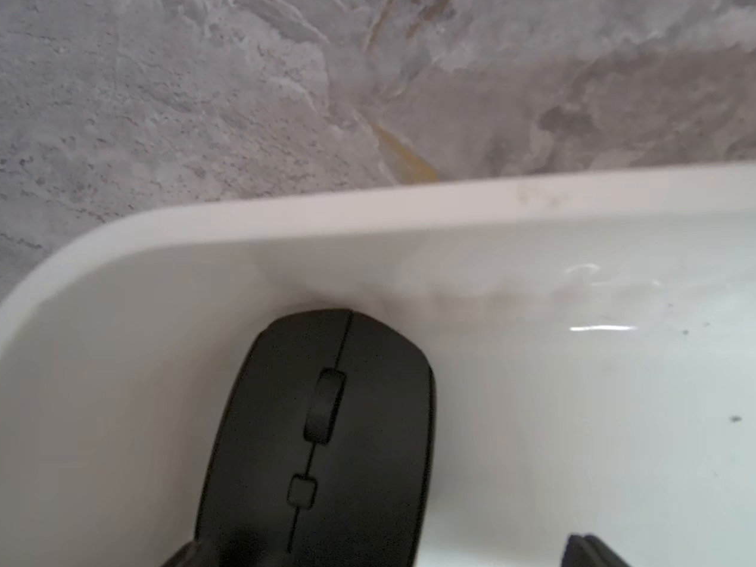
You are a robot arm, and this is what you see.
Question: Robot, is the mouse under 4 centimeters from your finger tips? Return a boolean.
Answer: true

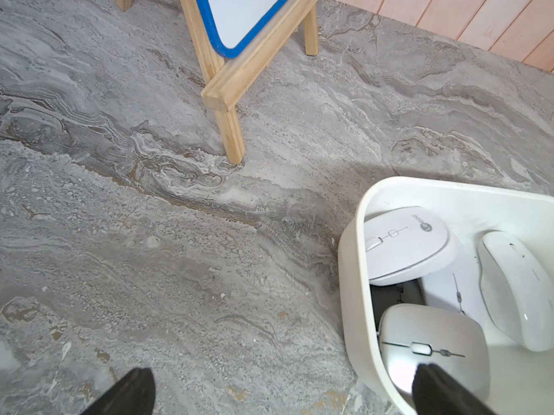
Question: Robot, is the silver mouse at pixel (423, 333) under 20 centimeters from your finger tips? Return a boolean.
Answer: true

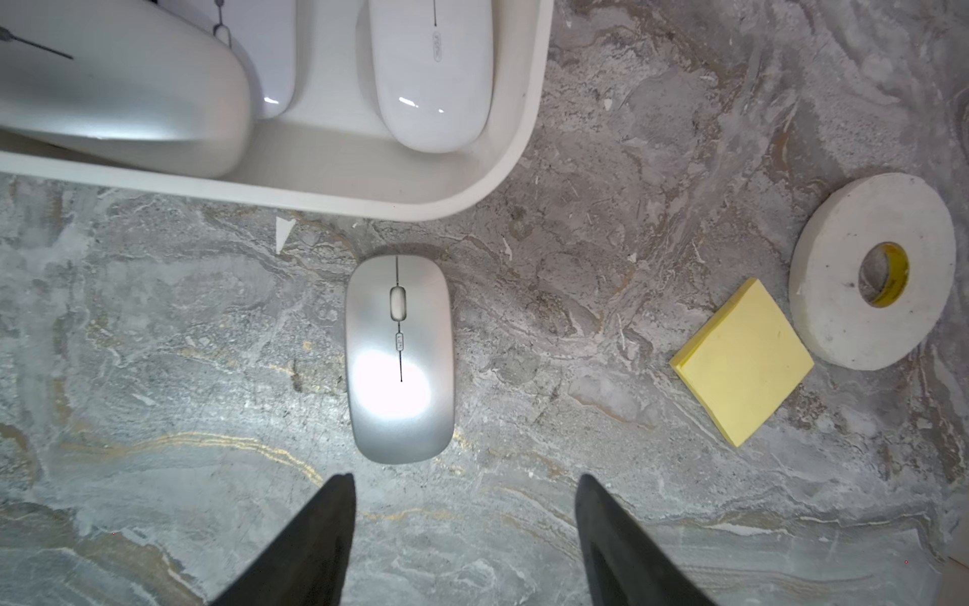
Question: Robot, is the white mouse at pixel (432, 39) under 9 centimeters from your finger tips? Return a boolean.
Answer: false

